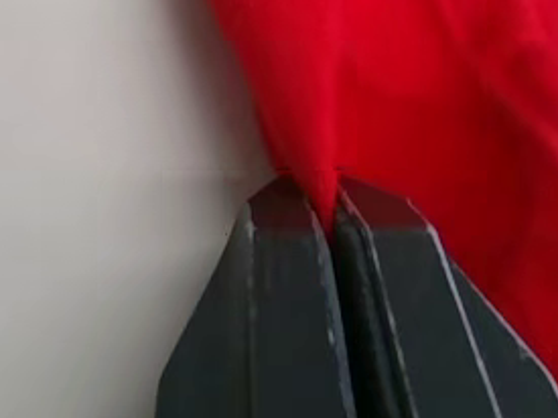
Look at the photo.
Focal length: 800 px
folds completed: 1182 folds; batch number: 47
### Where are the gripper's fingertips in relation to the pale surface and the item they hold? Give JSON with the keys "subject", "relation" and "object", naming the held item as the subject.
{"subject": "red cloth", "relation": "held between", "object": "gripper fingertips"}

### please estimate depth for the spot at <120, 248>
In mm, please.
94 millimetres from the camera.

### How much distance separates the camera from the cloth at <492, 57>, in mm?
108 millimetres from the camera.

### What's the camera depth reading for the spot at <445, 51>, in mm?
It's roughly 107 millimetres from the lens.

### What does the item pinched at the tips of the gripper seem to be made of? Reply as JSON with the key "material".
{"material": "fabric"}

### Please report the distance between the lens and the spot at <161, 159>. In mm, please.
I'd estimate 98 millimetres.

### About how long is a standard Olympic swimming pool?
A standard Olympic swimming pool is 50 metres long.

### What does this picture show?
A dark gripper with worn edges is pinching a piece of red cloth against a plain pale background.

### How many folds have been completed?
1182 folds

